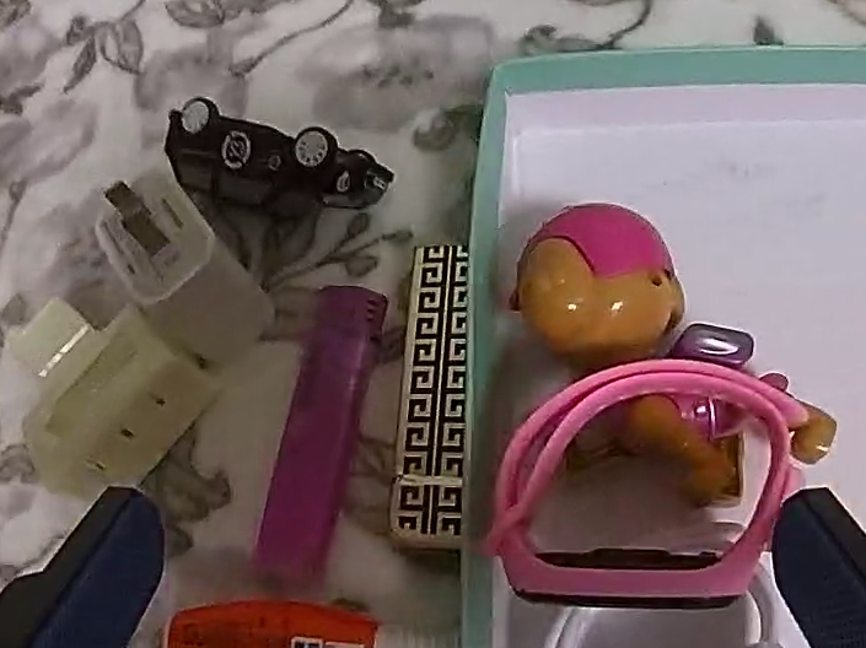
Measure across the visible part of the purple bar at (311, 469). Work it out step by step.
Real span: about 8.1 cm
Edge pixels: (284, 582), (357, 286)
Span in the image = sqrt((357 - 284)^2 + (582 - 286)^2) = 305 px
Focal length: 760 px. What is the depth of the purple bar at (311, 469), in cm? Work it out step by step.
Distance from the camera = focal length * real span / span in the image = 760 * 8.1 / 305 = 20.2 cm
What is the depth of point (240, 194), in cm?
21.5
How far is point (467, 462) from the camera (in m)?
0.16
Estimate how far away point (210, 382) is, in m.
0.20
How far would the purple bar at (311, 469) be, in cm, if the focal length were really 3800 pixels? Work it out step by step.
Distance from the camera = focal length * real span / span in the image = 3800 * 8.1 / 305 = 100.9 cm
